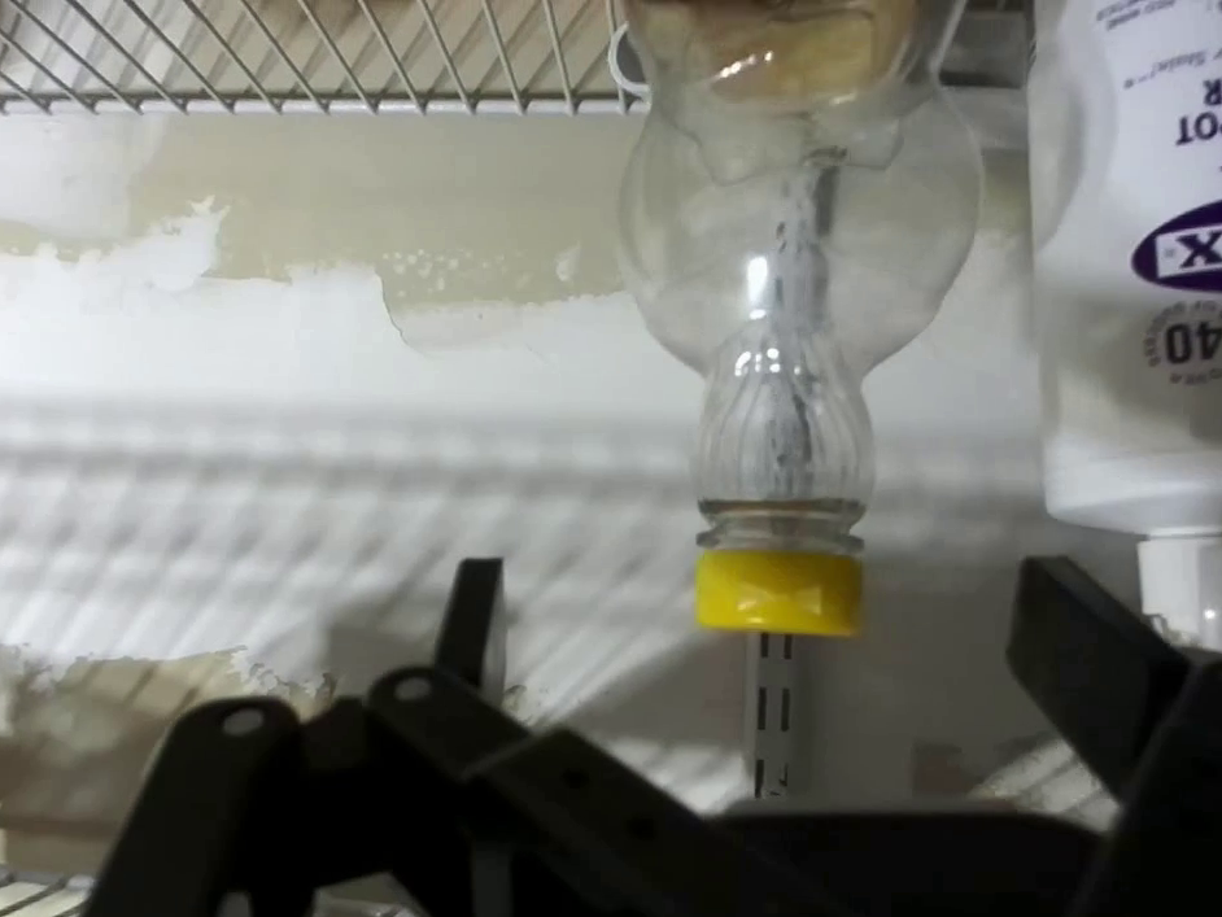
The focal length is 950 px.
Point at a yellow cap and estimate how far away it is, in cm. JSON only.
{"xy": [767, 592], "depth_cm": 21.5}
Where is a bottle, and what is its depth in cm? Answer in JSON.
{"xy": [1187, 164], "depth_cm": 25.3}
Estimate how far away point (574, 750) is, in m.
0.096
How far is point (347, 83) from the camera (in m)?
0.509
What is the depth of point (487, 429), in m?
0.473
